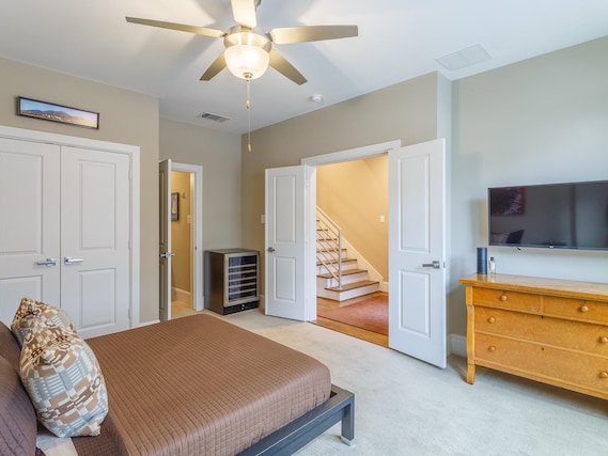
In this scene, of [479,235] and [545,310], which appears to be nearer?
[545,310]

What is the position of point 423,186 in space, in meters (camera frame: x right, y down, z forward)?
(1.13, -0.39, 3.04)

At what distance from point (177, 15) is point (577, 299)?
11.1ft

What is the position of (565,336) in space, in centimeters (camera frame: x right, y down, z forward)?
(183, 76, 226)

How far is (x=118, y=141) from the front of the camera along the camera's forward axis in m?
3.41

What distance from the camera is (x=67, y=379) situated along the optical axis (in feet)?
3.59

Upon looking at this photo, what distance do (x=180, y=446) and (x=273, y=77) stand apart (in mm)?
3088

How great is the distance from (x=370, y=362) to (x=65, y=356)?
99.9 inches

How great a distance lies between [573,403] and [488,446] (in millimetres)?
999

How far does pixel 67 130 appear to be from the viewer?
310 centimetres

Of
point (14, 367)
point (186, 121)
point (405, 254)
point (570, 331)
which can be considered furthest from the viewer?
point (186, 121)

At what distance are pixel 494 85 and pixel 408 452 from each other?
3124mm

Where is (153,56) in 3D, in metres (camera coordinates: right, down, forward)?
(-1.32, -1.51, 2.77)

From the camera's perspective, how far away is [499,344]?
2.52 meters

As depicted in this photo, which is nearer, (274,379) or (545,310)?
(274,379)

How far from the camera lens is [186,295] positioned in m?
5.23

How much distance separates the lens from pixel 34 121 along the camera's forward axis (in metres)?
2.91

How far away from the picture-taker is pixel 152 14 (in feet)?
7.27

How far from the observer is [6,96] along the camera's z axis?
2776 mm

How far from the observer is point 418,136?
3200 mm

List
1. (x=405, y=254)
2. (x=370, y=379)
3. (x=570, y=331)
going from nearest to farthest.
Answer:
(x=570, y=331) → (x=370, y=379) → (x=405, y=254)

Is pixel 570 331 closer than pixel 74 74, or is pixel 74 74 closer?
pixel 570 331

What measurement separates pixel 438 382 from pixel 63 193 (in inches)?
152
